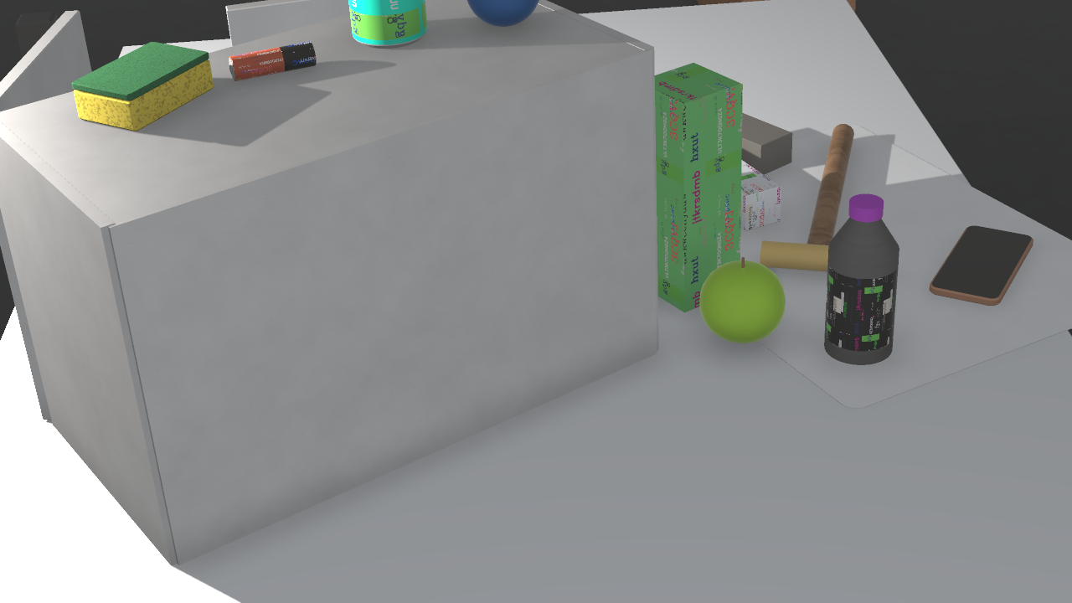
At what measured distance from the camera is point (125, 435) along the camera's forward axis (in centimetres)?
128.2

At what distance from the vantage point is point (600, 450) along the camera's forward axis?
140.6 centimetres

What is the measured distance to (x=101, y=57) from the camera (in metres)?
4.758

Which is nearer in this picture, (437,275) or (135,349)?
(135,349)

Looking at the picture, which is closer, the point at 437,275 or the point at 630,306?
the point at 437,275

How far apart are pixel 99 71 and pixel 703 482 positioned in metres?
0.596

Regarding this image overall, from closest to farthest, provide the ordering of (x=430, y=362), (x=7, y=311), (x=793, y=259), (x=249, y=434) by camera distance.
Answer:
(x=249, y=434) < (x=430, y=362) < (x=793, y=259) < (x=7, y=311)

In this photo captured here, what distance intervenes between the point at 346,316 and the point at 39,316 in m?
0.282

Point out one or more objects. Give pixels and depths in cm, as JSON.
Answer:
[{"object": "battery", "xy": [272, 61], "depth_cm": 136.5}, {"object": "sponge", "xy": [142, 85], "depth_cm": 128.5}]

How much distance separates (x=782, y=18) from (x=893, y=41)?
2400mm

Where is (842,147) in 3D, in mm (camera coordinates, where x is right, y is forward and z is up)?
(345, 1841, 173)

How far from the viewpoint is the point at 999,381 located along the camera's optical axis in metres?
1.466

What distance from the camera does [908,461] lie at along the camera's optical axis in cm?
136.9

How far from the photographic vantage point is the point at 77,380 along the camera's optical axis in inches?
53.17

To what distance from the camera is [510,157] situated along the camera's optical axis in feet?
4.385

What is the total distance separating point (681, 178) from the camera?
1524mm

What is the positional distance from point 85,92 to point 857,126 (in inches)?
38.76

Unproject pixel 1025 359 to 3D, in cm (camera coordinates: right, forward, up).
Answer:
(44.7, 149.4, -5.3)
